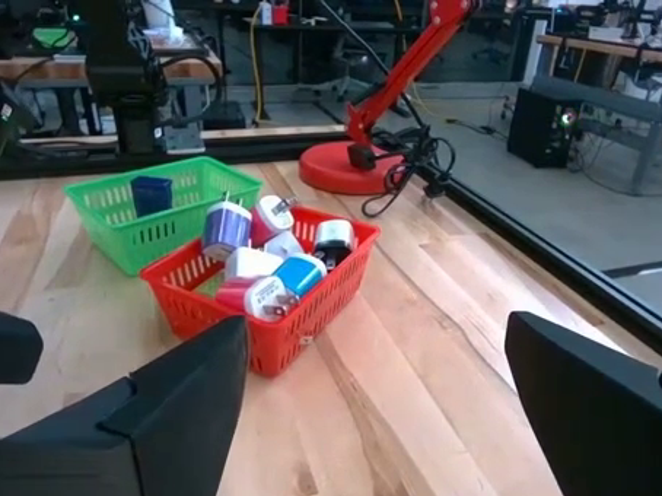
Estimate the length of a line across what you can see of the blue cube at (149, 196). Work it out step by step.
Physical size ≈ 3.4 cm
Endpoints: (133, 196), (171, 196)
Size in pixels = 171 − 133 = 38 px
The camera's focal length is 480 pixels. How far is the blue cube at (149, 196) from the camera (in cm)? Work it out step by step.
Distance = focal length × physical size / size in pixels = 480 × 3.4 / 38 = 42.9 cm
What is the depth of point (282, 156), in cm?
69.8
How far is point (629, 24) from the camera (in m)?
3.18
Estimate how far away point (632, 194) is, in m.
2.92
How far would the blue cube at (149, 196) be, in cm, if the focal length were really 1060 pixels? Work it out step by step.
Distance = focal length × physical size / size in pixels = 1060 × 3.4 / 38 = 94.8 cm
